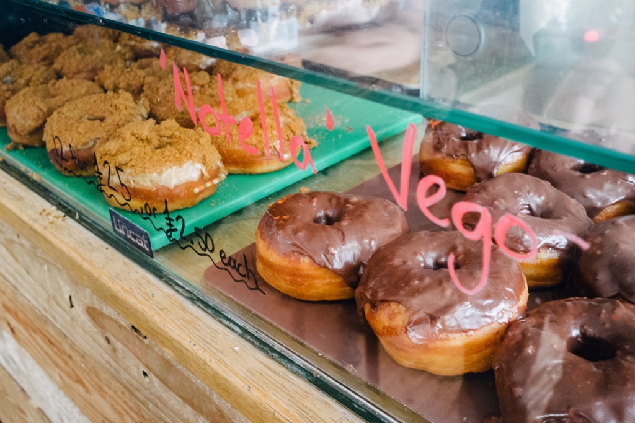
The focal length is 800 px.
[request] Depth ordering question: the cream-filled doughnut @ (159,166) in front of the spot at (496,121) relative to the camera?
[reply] no
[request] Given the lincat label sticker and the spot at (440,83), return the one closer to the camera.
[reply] the spot at (440,83)
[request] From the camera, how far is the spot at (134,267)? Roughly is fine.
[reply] roughly 0.53 m
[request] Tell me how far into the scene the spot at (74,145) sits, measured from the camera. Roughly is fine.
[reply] roughly 0.60 m
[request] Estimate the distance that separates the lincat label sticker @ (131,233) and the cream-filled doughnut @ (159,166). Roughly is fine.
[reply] roughly 0.06 m
